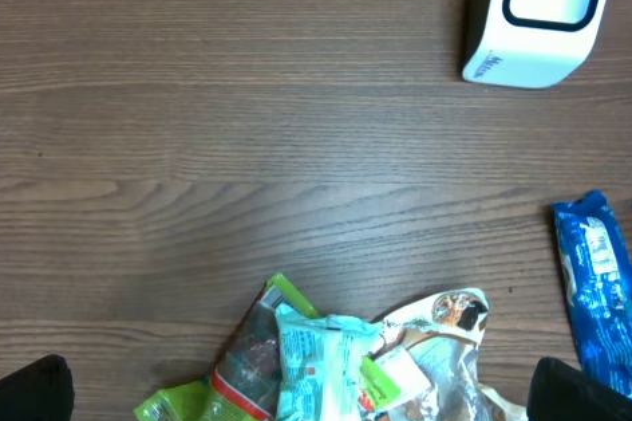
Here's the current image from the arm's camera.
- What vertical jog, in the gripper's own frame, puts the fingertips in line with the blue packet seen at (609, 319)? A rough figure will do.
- down: 155 mm
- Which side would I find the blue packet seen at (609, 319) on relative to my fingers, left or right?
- right
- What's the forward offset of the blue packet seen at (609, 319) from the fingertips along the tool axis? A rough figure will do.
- 220 mm
